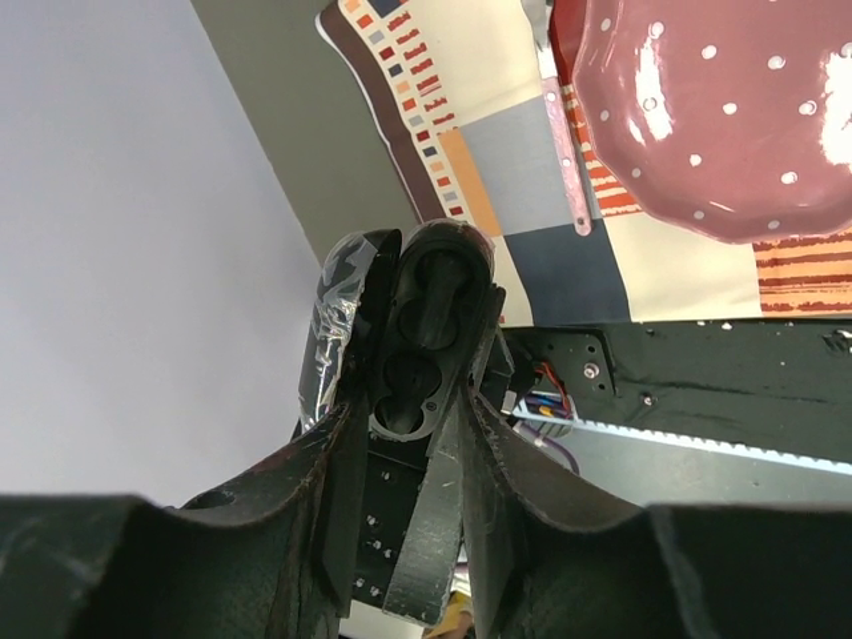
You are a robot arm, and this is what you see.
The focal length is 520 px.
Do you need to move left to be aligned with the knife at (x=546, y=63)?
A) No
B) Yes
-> A
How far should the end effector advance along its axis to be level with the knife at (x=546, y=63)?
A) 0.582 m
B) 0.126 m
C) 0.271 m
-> C
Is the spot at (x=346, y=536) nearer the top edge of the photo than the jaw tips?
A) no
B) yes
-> A
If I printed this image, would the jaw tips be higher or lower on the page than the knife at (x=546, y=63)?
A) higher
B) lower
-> B
